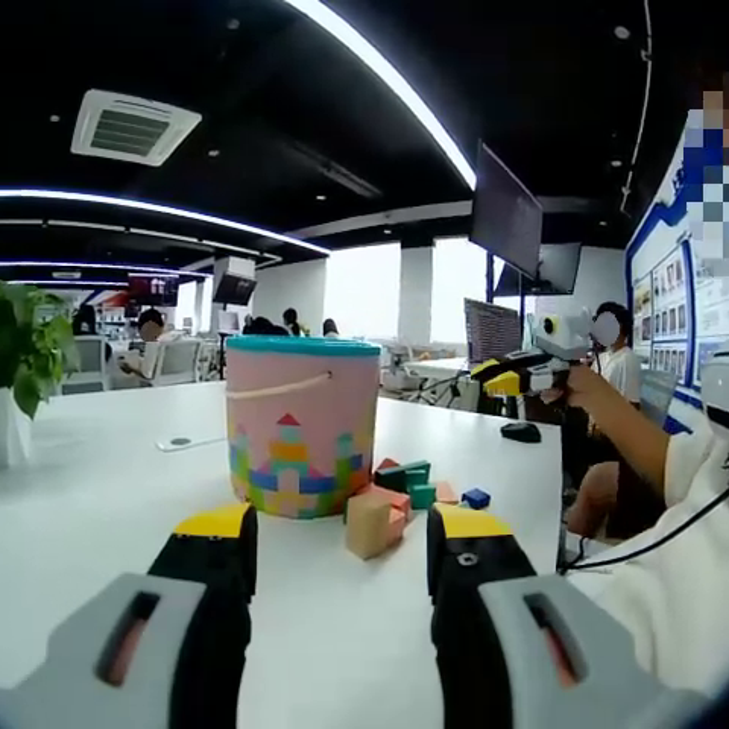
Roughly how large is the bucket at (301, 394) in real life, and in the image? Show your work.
True span ≈ 17.3 cm
Edge pixels: (228, 427), (374, 427)
Span in pixels = 374 − 228 = 146 px
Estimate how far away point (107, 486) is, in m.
0.335
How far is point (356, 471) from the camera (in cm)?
36.1
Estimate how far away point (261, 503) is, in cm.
34.6
